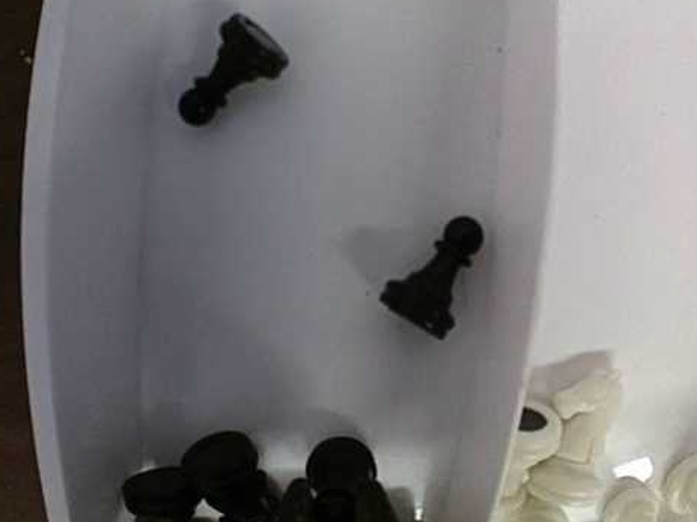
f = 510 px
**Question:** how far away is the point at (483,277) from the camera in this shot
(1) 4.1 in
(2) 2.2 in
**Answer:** (1)

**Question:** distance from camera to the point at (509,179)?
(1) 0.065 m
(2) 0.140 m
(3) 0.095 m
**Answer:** (3)

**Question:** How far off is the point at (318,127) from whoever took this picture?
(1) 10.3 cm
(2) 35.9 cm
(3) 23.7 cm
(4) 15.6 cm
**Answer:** (1)

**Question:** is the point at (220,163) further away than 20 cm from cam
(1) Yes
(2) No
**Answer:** (2)

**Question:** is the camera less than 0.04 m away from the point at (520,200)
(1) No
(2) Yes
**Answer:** (1)

